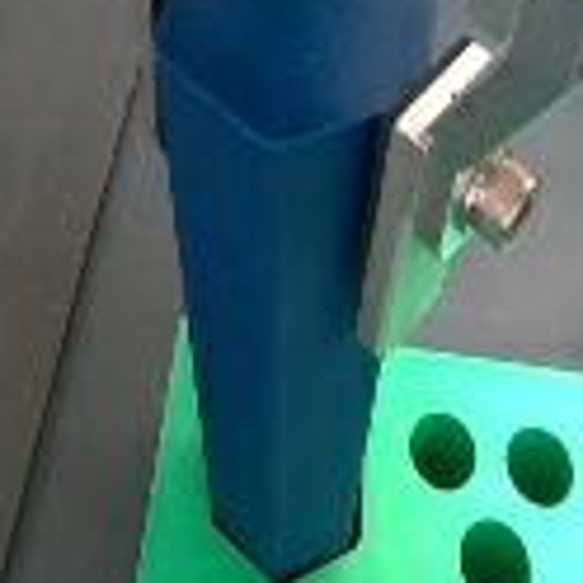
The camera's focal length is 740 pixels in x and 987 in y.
Work out how far point [387, 265] is from the camera's viewpoint. Measure in centimetres. Tell me briefly. Measured from the camera, point [387, 265] is 13.1 cm away.
Work out how far point [364, 7] is from the camera's viewpoint. Measure in centimetres. Tell me briefly. Measured from the camera, point [364, 7] is 13.2 cm away.
Work out how far point [232, 157] is from the camera's viewpoint. Measure in centimetres. Tell me briefly. Measured from the camera, point [232, 157] is 12.4 cm away.
Work out how far point [21, 181] is from the camera's viewpoint. Measure in centimetres. Tell me briefly. Measured from the camera, point [21, 181] is 30.7 cm away.
